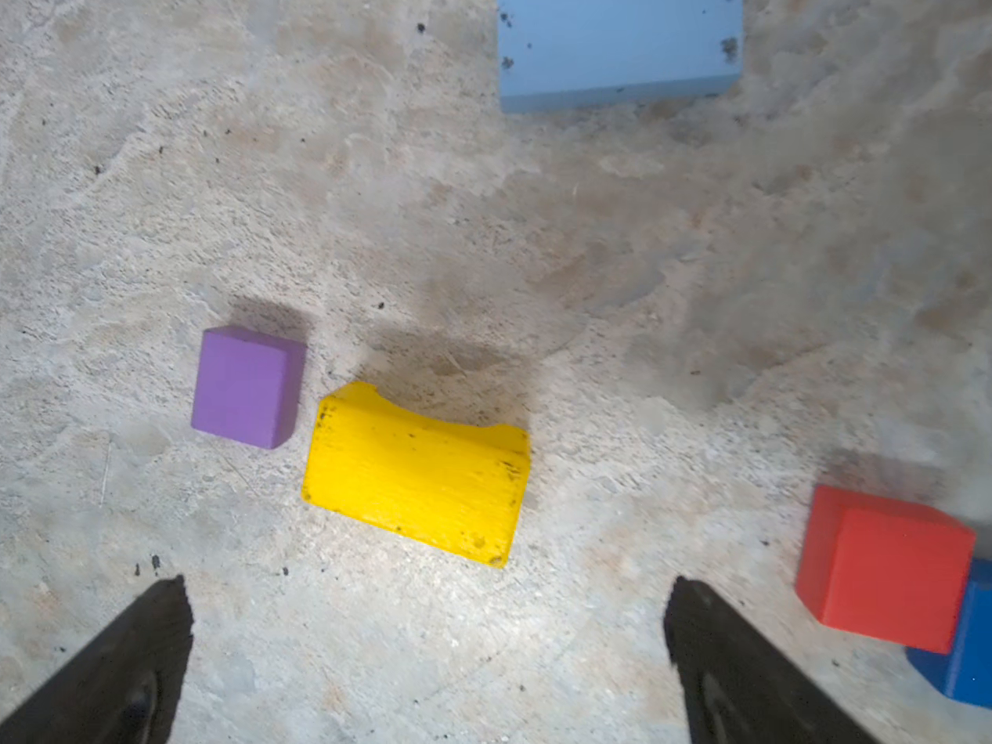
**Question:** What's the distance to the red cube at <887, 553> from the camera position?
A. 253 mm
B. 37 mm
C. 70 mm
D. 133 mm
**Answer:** D

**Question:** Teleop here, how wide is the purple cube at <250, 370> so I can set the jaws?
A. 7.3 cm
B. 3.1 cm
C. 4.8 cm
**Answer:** B

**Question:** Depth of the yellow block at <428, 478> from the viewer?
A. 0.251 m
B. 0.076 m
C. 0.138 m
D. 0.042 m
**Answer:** C

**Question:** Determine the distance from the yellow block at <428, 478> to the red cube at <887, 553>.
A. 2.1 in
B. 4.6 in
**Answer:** B

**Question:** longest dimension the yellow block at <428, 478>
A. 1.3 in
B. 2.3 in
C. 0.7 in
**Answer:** B

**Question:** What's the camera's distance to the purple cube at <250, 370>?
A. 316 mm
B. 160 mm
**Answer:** B

